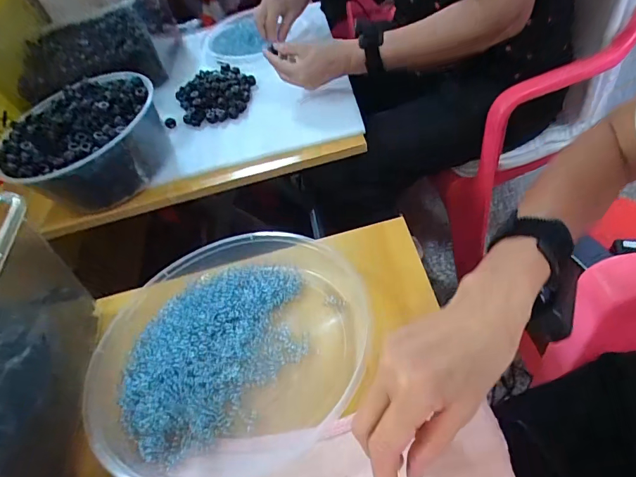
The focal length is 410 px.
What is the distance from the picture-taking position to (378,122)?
2.097 ft

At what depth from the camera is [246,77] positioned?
0.792 metres

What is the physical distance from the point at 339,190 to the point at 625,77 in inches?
19.63

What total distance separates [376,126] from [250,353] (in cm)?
40.7

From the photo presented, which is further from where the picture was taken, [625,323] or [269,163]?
[269,163]

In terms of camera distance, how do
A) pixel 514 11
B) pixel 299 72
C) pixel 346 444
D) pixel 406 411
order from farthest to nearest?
pixel 299 72
pixel 514 11
pixel 346 444
pixel 406 411

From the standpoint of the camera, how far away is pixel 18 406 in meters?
0.317

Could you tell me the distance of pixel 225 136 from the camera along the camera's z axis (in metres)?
0.696

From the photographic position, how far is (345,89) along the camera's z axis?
69.5cm

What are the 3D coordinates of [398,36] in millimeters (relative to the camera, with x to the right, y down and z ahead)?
(122, -295, 624)

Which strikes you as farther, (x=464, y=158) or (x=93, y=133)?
(x=464, y=158)

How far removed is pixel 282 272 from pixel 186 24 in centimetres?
87.4

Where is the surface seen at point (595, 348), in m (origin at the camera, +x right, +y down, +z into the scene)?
(0.307, 0.121, 0.414)

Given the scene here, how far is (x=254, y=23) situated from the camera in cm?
86.3

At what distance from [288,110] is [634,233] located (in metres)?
0.602

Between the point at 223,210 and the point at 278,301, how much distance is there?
544 millimetres

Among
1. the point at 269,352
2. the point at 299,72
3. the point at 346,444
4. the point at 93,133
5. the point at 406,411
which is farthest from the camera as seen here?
the point at 299,72

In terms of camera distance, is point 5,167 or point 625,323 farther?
point 5,167

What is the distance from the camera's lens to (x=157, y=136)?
0.690 metres

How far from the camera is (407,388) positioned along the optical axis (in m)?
0.227

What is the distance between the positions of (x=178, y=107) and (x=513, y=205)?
0.841 meters

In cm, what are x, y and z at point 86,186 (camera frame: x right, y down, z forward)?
(-30.6, -6.7, 61.0)

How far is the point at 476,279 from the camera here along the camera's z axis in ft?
0.894
